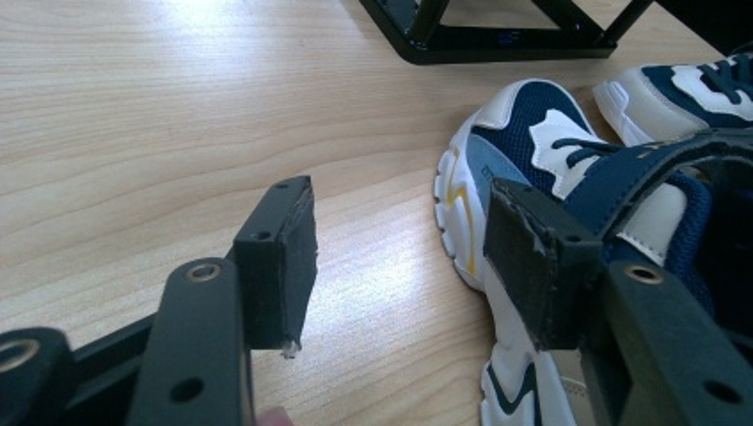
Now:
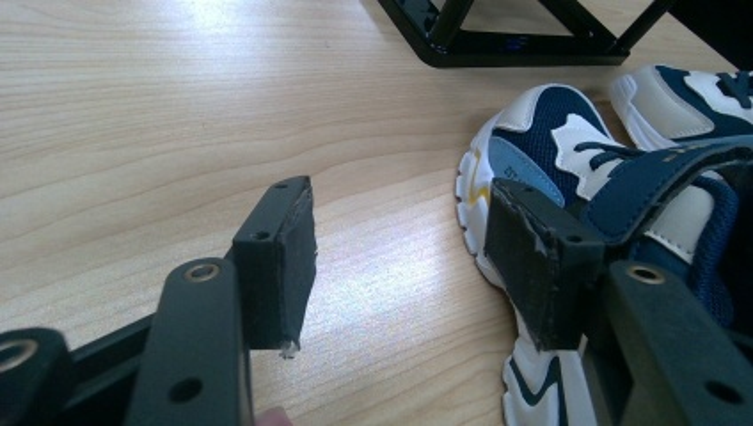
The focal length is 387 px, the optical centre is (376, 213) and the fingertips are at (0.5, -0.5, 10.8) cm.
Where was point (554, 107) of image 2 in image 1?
[533, 102]
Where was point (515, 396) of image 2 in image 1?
[492, 404]
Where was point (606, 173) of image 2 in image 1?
[582, 170]
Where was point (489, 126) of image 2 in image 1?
[468, 124]
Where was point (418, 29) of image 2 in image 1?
[397, 25]
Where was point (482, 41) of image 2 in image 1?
[463, 36]
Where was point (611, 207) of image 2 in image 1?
[584, 207]
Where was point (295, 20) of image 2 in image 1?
[269, 19]
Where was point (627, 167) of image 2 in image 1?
[602, 165]
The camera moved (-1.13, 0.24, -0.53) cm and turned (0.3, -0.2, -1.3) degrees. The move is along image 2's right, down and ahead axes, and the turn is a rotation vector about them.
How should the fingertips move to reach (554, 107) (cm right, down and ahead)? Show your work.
Same point in image 1: (533, 102)
Lens distortion: small
With the camera's turn undone = (533, 102) rotated by (-0.3, 0.2, 1.3) degrees = (537, 108)
Shift in x = 537 - 554 = -17 px
Pixels from centre = 537 - 376 = 161 px
Depth = (focal length · move right - pixels from centre · move ahead) / shift = (387 · (-1.13) - 161 · (-0.53)) / (-17) = (-437.31 - (-85.33)) / (-17) = -351.98 / (-17) = 20.7 cm
Right of the camera = (x - centre x) · depth / focal length = (554 - 376) · 20.7 / 387 = 9.5 cm
Down from the camera = (y - centre y) · depth / focal length = (107 - 213) · 20.7 / 387 = -5.7 cm
Offset = (right, down, depth) - fingertips = (9.5, -5.7, 20.7) - (0.5, -0.5, 10.8) = (9.0, -5.2, 9.9) cm
Would closing now pinch that exact spot? no
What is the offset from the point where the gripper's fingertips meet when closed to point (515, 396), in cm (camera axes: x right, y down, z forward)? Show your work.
Same point in image 1: (492, 404)
Lens distortion: small
With the camera's turn undone = (492, 404) rotated by (-0.3, 0.2, 1.3) degrees = (489, 409)
Shift in x = 489 - 515 = -26 px
Pixels from centre = 489 - 376 = 113 px
Depth = (focal length · move right - pixels from centre · move ahead) / shift = (387 · (-1.13) - 113 · (-0.53)) / (-26) = (-437.31 - (-59.89)) / (-26) = -377.42 / (-26) = 14.5 cm
Right of the camera ≈ 5.3 cm
Down from the camera ≈ 7.0 cm
Offset = (right, down, depth) - fingertips = (5.3, 7.0, 14.5) - (0.5, -0.5, 10.8) = (4.8, 7.5, 3.7) cm
Would closing now pinch that exact spot? no
